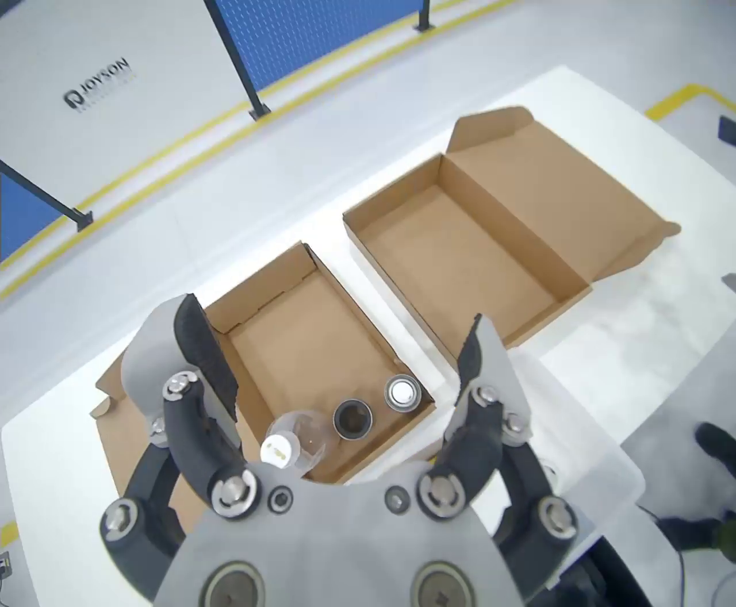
[request] How about the small metal can near x=402, y=393, does it exceed 10 centimetres across? Return a boolean.
[reply] False
[request] Order the white cap near x=279, y=449 and the small metal can near x=402, y=393 by distance to the camera: which is closest?
[reply] The white cap
[request] How far is the black cup near x=353, y=417 from where the picture was taken?
[reply] 36.1 centimetres
